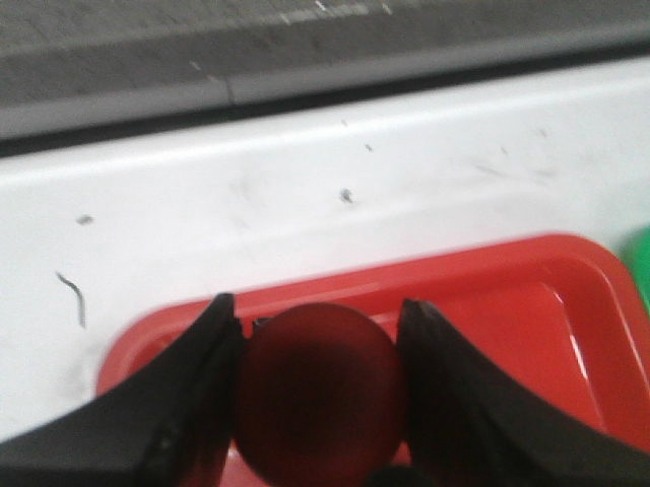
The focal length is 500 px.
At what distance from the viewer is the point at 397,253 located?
0.928 ft

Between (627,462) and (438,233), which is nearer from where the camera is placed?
(627,462)

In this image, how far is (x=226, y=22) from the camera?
0.220 meters

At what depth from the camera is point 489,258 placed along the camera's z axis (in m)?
0.252

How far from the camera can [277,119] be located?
0.311 metres

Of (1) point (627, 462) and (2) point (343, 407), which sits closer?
(1) point (627, 462)

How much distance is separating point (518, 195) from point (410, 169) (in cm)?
6.5

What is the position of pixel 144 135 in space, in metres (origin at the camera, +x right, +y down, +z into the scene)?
(-0.110, -0.052, 0.304)

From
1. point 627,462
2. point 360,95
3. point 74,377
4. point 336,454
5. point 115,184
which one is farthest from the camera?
point 360,95

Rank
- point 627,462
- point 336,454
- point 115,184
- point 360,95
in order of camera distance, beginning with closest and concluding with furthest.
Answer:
point 627,462
point 336,454
point 115,184
point 360,95

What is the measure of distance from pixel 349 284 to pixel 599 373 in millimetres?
140

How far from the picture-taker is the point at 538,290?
0.909 feet

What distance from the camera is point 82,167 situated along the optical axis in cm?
29.4

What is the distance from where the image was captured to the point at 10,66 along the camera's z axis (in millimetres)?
216

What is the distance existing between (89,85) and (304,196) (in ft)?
0.406

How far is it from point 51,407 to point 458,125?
277 mm

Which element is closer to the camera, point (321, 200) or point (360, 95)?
point (321, 200)

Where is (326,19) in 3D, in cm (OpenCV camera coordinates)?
(0.0, -9.2, 22.8)

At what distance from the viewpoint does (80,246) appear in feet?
0.915

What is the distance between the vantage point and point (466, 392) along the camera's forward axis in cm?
8.1

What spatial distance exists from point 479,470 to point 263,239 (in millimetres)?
217

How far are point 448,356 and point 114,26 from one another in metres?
0.200

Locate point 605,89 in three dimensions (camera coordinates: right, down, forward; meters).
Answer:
(0.183, -0.086, 0.329)
